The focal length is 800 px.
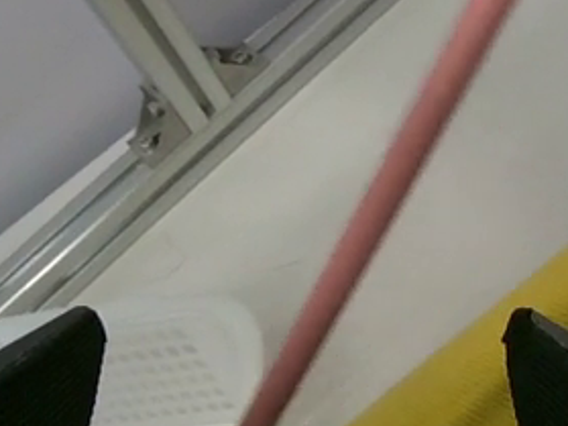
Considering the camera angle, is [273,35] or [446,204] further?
[273,35]

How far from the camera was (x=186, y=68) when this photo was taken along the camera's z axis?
1.857ft

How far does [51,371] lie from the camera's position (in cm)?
12.2

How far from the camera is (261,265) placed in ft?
1.813

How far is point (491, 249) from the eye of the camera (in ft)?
1.613

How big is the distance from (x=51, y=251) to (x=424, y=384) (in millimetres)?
470

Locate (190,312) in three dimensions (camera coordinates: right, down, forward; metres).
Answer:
(-0.049, 0.052, 0.419)

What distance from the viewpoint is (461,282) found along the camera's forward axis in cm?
48.7

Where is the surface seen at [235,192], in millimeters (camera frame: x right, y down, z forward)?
(-36, -15, 598)

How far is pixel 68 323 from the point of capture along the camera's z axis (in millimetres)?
135

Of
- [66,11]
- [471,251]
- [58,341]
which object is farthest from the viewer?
[66,11]

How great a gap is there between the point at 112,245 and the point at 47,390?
48.8cm

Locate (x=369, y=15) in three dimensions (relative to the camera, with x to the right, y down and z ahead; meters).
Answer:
(0.068, -0.157, 0.636)

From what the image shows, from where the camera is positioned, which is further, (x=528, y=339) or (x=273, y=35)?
(x=273, y=35)

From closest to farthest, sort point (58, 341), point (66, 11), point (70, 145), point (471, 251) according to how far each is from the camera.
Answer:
point (58, 341)
point (471, 251)
point (66, 11)
point (70, 145)

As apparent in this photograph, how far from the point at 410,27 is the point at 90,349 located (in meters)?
0.528

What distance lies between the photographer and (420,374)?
169mm

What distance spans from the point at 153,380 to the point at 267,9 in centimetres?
35.6

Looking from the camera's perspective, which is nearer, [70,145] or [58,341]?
[58,341]

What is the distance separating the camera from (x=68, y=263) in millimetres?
593

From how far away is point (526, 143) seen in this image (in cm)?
52.5

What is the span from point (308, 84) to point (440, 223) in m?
0.177
